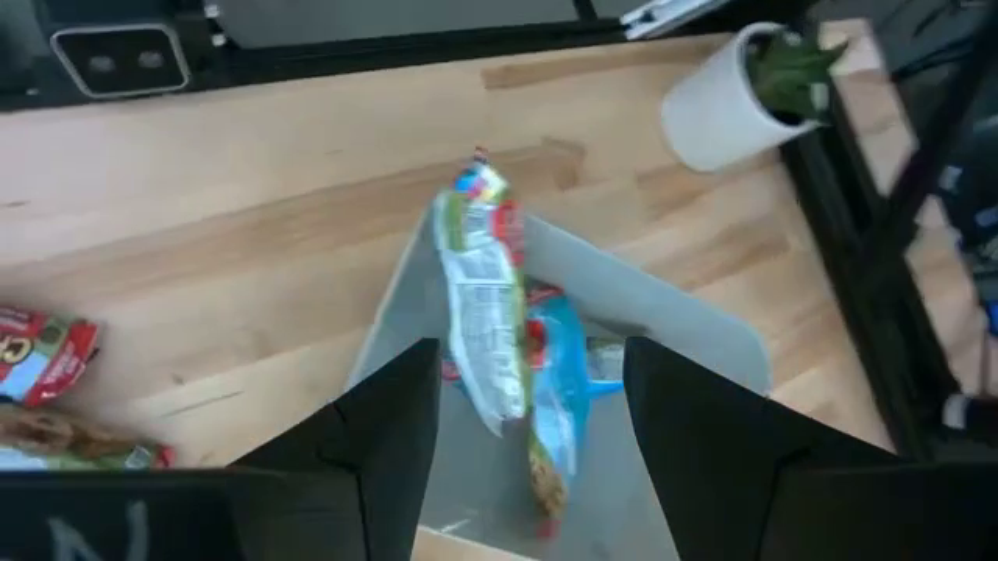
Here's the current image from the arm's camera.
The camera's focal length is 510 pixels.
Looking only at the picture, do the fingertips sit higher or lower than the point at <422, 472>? higher
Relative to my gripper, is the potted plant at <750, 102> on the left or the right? right
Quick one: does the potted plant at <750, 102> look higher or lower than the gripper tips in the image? higher
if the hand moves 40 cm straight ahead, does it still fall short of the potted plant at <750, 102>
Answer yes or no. no
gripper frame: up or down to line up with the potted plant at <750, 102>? up
